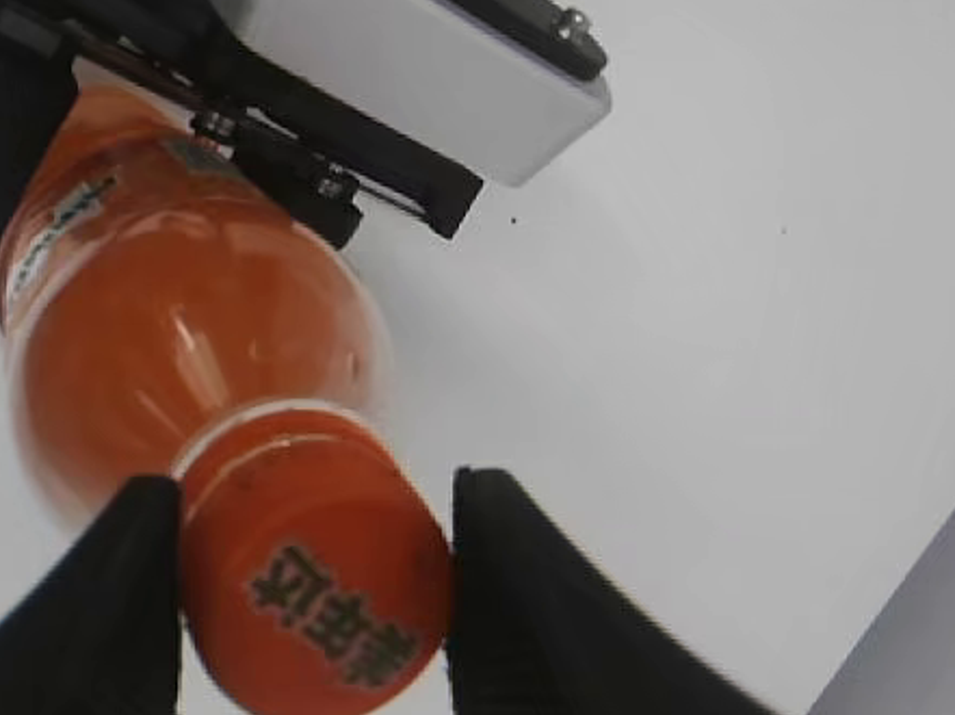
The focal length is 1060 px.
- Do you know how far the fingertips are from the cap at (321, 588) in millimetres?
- 11 millimetres
